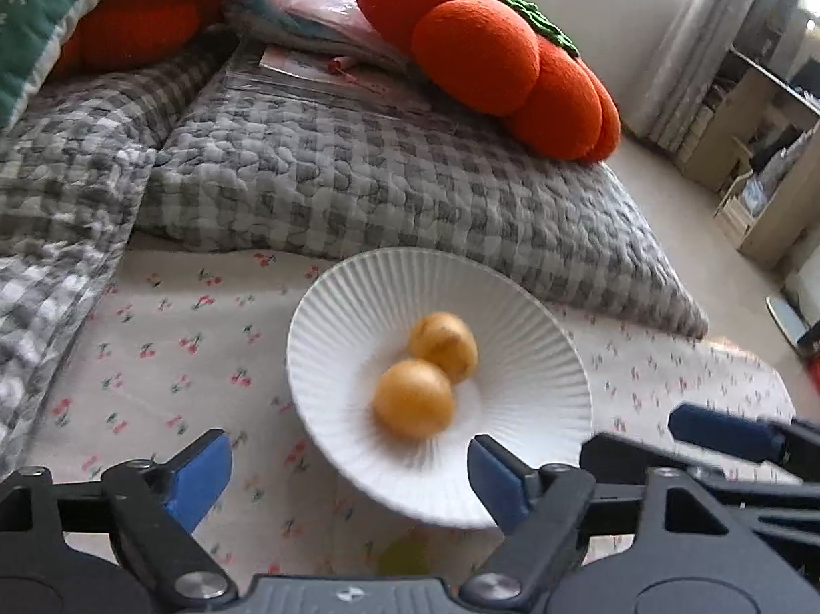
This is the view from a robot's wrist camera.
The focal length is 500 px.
**Question:** Tell me the distance from the viewpoint to the brown fruit at x=414, y=401. A rough figure will do.
**Answer:** about 11 inches

**Question:** Would the brown fruit at x=414, y=401 go between two walls 2.5 inches apart? Return a boolean.
**Answer:** true

**Question:** How far apart are the brown fruit at x=414, y=401 and the white ribbed ceramic plate at x=529, y=393 in real space, point to point? A rough figure will do.
**Answer:** about 4 inches

**Question:** Quick one: the cherry-print cloth at x=181, y=350 or the grey checked quilt at x=273, y=164, which is farther out from the camera?
**Answer:** the grey checked quilt

